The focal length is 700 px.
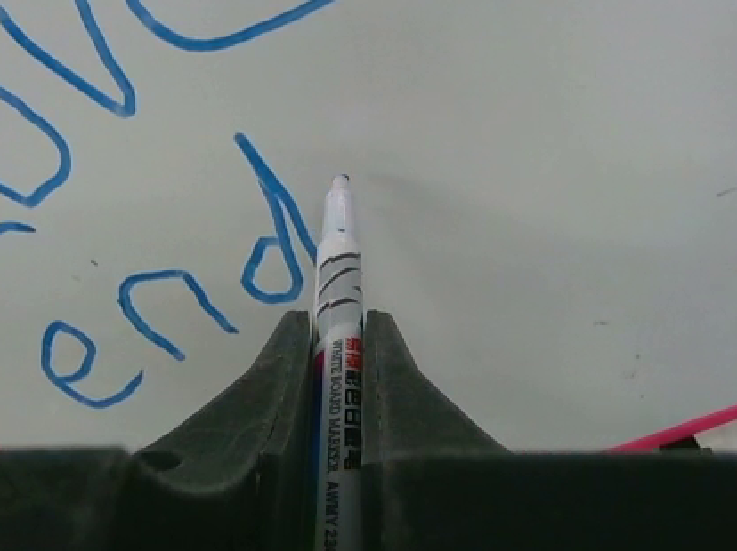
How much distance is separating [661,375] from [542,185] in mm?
83

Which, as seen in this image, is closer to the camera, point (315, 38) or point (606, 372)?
point (315, 38)

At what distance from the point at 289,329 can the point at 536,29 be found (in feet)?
0.338

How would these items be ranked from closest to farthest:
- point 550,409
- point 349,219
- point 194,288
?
point 349,219 → point 194,288 → point 550,409

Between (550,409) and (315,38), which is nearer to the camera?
(315,38)

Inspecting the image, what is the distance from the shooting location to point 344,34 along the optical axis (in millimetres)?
178

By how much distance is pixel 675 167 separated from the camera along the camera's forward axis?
0.195 meters

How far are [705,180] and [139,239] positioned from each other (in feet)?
0.546

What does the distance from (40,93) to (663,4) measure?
16.6 cm

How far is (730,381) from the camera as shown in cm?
23.3

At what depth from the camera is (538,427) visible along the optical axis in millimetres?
245

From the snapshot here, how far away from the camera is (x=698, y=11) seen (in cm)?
17.4

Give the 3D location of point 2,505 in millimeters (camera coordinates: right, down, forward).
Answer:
(-18, 11, 34)

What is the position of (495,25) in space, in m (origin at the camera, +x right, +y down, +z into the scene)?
(0.033, -0.064, 0.176)

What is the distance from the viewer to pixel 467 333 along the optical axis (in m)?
0.226

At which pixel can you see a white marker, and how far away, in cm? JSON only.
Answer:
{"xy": [337, 271], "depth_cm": 14.7}

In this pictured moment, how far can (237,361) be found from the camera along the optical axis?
233mm

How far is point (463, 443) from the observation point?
0.276ft
